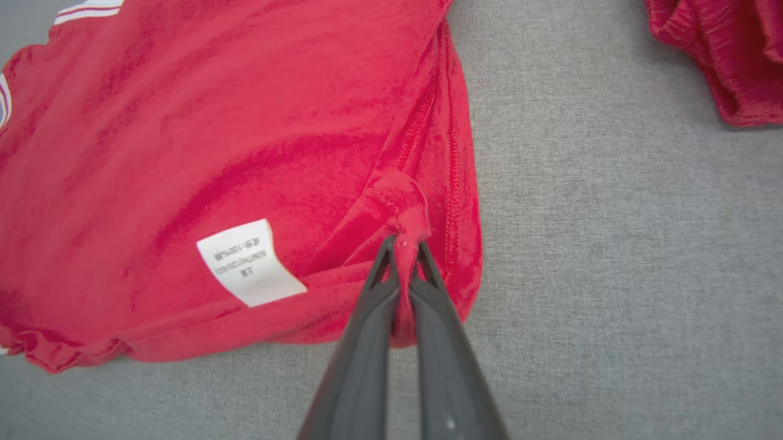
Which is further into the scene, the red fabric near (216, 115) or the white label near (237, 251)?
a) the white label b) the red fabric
b
